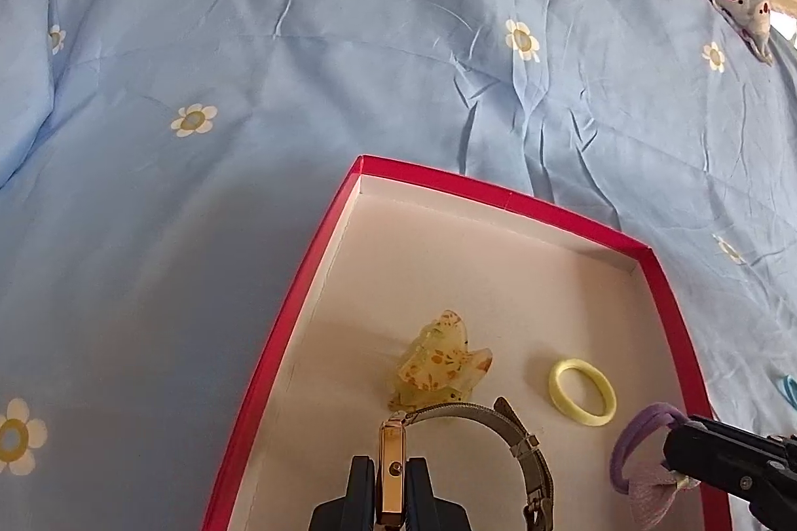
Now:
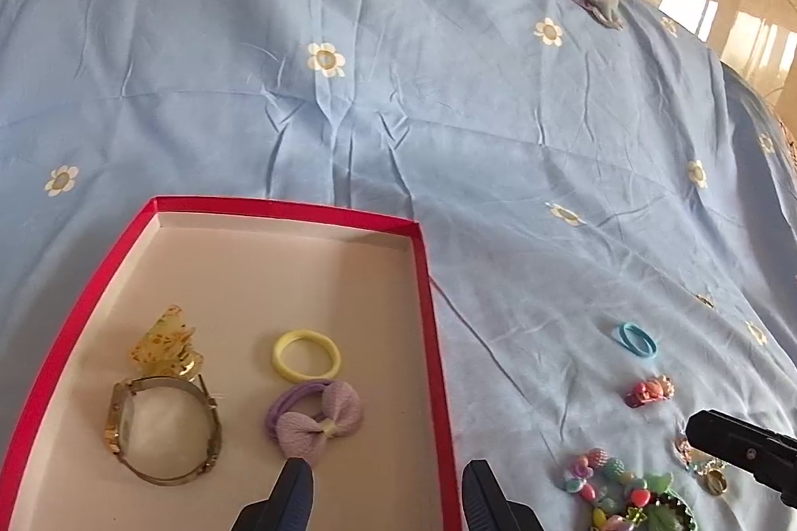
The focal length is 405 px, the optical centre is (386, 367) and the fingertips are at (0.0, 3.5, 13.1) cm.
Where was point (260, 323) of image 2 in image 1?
[518, 339]
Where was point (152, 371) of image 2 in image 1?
[435, 399]
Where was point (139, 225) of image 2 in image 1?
[347, 189]
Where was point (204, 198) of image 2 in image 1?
[421, 167]
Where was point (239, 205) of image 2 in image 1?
[462, 185]
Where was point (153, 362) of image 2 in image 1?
[435, 389]
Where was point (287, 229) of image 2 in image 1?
[513, 225]
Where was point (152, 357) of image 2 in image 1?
[433, 382]
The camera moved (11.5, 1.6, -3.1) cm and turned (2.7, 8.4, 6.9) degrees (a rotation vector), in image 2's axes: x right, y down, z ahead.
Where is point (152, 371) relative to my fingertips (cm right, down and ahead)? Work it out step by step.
In image 1: (435, 399)
Lens distortion: too large to triangulate
Estimated depth ≈ 18.6 cm
Right of the camera ≈ -12.2 cm
Down from the camera ≈ 0.2 cm
From the fingertips = (right, down, depth) − fingertips = (-12.2, 0.2, 18.6) − (0.0, 3.5, 13.1) = (-12.2, -3.3, 5.5) cm
Between the fingers? no
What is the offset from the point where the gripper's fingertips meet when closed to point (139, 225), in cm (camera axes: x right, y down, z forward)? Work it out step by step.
In image 1: (347, 189)
Lens distortion: too large to triangulate
Estimated depth ≈ 24.0 cm
Right of the camera ≈ -17.8 cm
Down from the camera ≈ -10.3 cm
From the fingertips = (right, down, depth) − fingertips = (-17.8, -10.3, 24.0) − (0.0, 3.5, 13.1) = (-17.8, -13.8, 10.9) cm
Between the fingers? no
